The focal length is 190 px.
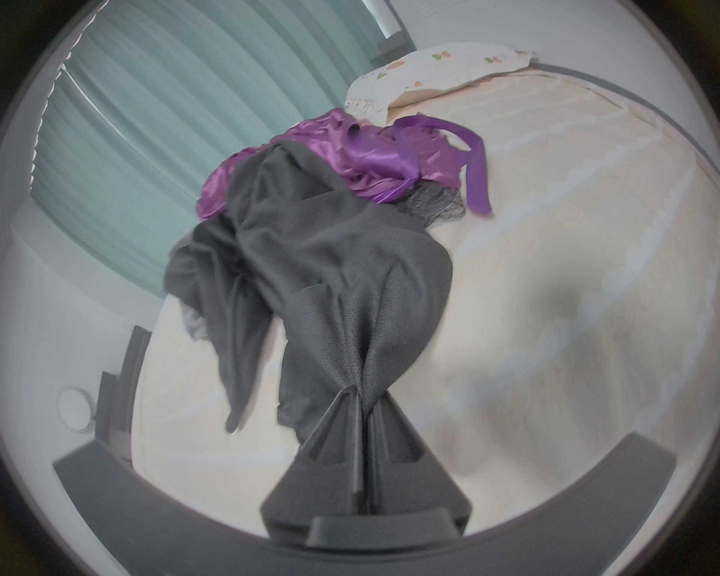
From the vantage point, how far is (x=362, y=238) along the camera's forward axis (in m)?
0.14

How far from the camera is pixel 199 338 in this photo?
22.7 cm

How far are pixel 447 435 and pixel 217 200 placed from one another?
353mm

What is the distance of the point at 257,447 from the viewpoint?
12.4cm

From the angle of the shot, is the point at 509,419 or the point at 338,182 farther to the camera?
the point at 338,182

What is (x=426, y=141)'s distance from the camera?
16.0cm

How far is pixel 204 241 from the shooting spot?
18.1 centimetres

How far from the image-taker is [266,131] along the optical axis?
93.5 centimetres

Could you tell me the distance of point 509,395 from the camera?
72mm

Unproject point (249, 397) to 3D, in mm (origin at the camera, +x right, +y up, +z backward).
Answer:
(-104, -102, -153)

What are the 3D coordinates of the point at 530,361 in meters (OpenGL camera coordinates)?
(0.085, -0.036, -0.073)

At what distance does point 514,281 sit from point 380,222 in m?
0.10

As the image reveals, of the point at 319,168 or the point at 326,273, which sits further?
the point at 319,168

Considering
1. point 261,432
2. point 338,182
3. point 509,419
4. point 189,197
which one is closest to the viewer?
point 509,419

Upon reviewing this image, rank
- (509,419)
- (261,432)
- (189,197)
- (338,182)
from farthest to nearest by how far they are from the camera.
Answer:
1. (189,197)
2. (338,182)
3. (261,432)
4. (509,419)

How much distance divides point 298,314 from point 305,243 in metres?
0.06

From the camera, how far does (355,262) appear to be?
129 mm

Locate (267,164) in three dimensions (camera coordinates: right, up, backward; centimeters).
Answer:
(-10.7, 14.4, -18.9)

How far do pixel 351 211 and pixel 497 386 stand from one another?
15.8 cm

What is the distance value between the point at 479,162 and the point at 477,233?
0.08m

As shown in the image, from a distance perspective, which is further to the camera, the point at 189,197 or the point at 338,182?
the point at 189,197

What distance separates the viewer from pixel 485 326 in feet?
0.30

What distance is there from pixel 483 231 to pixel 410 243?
0.06 metres
